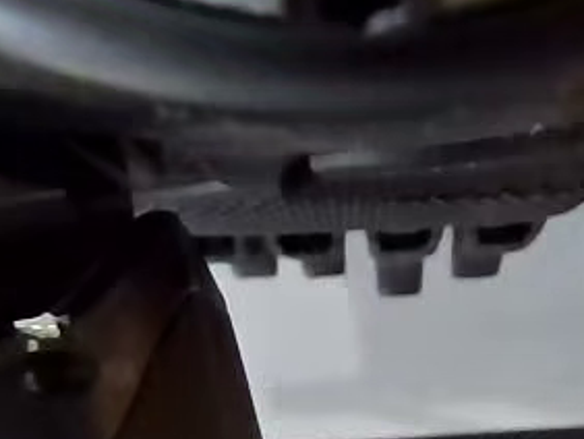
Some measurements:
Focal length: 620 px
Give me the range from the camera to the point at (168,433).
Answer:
7 cm
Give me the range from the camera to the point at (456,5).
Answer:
6 cm
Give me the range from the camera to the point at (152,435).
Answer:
6 cm
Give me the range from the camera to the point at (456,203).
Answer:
8 cm
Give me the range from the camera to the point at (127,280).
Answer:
7 cm
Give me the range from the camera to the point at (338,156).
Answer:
7 cm
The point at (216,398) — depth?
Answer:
7 cm
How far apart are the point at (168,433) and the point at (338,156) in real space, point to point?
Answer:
4 cm
